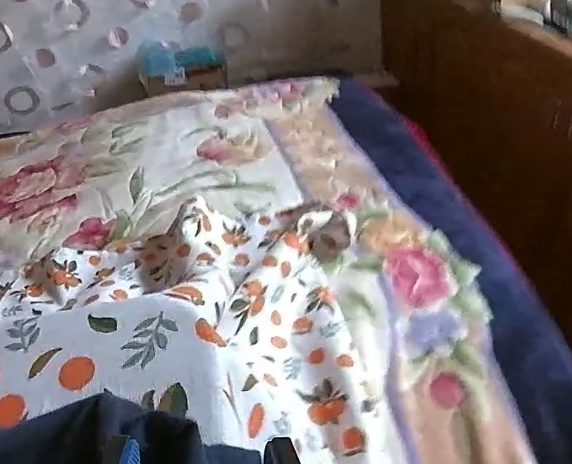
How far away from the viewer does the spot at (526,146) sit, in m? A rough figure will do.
1.2 m.
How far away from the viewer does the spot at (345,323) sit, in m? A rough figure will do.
0.5 m.
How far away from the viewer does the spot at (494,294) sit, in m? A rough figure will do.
0.6 m.
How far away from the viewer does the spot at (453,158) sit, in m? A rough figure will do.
1.6 m.
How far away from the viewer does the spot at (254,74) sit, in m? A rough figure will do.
1.8 m.
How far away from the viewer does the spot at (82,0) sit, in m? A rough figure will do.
1.5 m.
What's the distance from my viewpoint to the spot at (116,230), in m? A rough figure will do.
0.8 m.
